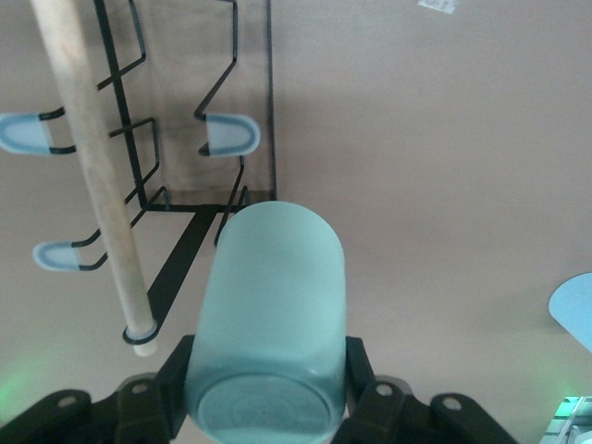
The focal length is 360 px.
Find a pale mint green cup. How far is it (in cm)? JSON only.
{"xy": [265, 381], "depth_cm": 11.9}
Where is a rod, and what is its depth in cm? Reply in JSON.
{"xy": [58, 18], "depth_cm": 11.3}
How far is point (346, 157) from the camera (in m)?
0.329
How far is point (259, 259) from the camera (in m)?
0.155
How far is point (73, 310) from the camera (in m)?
0.424
